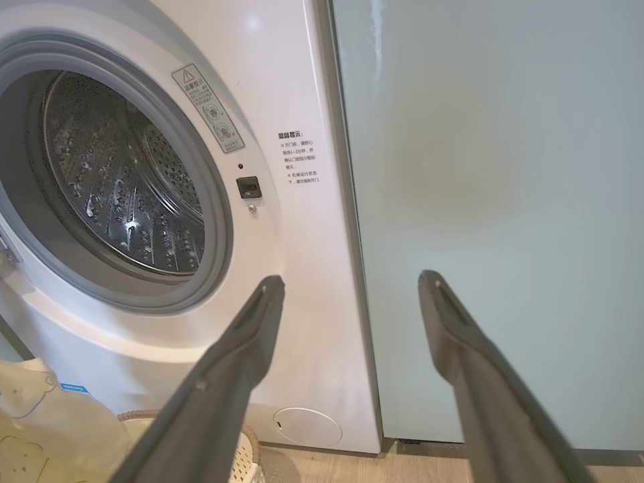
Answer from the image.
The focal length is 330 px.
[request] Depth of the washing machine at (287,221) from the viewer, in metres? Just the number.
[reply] 0.325
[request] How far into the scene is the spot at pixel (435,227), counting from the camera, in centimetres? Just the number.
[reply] 29.4
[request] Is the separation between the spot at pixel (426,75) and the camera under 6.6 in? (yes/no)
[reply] No.
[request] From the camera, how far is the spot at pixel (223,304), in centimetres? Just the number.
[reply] 43.4
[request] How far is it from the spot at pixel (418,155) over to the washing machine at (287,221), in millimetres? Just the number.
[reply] 137
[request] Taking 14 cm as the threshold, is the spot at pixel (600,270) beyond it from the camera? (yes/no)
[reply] Yes.
